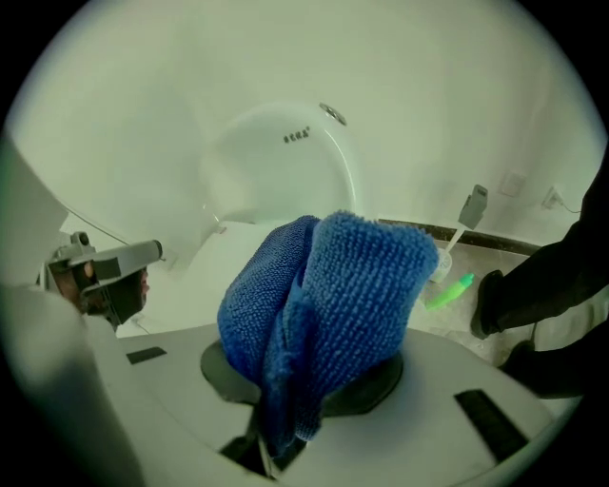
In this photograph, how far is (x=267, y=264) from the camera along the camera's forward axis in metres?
0.07

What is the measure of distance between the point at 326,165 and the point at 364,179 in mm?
51

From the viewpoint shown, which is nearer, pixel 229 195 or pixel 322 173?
pixel 322 173

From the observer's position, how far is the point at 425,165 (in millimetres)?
343

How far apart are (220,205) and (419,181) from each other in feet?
2.01

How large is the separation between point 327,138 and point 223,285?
278mm

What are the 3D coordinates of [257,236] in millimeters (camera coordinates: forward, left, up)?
(251, 86, 8)

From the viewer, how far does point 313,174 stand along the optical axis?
0.630ft

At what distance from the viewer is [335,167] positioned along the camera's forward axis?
16.4 cm

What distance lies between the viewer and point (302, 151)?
7.10 inches

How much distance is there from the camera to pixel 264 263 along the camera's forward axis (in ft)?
0.25

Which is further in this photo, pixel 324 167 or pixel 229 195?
pixel 229 195

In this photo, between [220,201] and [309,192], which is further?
[220,201]

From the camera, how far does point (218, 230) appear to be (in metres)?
0.31

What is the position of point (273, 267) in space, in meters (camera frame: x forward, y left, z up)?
(0.072, 0.016, -0.014)

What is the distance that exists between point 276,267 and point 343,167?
0.14 metres

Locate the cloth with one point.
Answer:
(324, 304)

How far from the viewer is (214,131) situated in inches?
8.38
